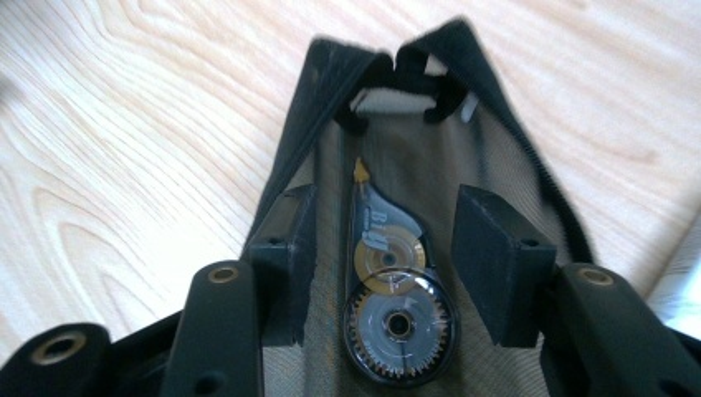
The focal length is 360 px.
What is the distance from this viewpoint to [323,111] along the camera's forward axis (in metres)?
0.106

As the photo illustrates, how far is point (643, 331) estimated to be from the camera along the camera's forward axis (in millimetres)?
54

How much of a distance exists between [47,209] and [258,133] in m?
0.121

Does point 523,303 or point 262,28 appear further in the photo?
point 262,28

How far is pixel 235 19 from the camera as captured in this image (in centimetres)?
22.2

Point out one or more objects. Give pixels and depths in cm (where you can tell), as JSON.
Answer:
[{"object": "mesh pouch", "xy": [496, 156]}, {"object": "correction-tape dispenser", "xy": [395, 290], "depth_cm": 15.6}]

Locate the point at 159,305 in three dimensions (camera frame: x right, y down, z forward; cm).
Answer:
(-9.2, 5.2, 17.2)

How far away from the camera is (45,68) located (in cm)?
22.3

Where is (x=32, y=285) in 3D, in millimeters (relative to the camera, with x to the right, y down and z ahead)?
(-161, 44, 180)

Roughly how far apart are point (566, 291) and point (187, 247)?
0.167 m

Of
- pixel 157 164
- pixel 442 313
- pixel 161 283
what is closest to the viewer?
pixel 442 313

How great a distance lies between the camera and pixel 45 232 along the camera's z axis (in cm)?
18.9

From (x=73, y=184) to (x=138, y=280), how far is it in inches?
2.76

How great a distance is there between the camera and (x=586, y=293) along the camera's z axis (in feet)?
0.204

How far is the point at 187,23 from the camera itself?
0.736 ft

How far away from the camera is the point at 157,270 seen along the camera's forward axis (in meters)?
0.177

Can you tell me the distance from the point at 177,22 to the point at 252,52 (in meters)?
0.057

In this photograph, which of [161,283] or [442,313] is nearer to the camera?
[442,313]
